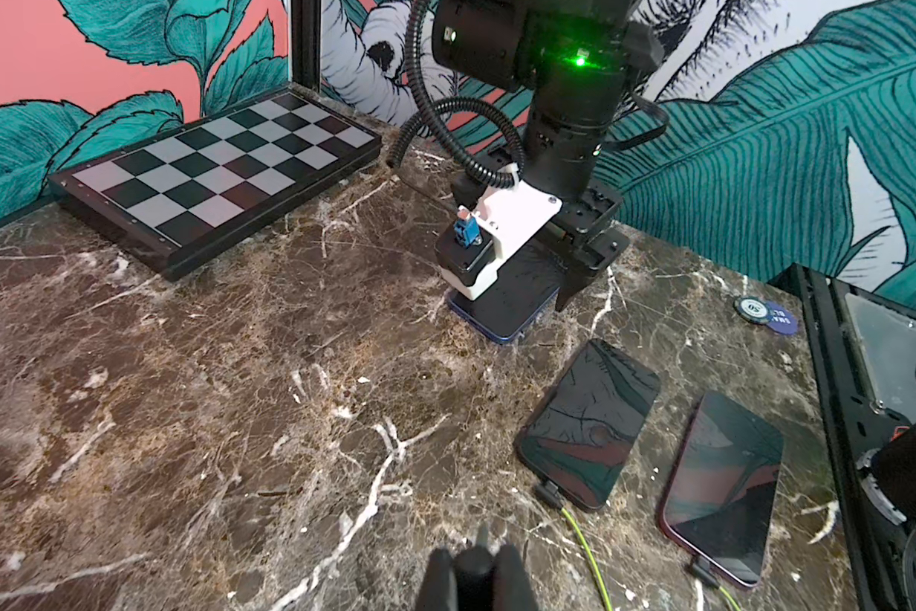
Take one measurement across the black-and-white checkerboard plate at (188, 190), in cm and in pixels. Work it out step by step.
True size ≈ 28.3 cm
Edges: (99, 231), (367, 130)
Apparent size = √((367 − 99)² + (231 − 130)²) = 286 px
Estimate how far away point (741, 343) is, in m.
0.519
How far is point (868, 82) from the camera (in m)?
0.521
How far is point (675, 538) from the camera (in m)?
0.349
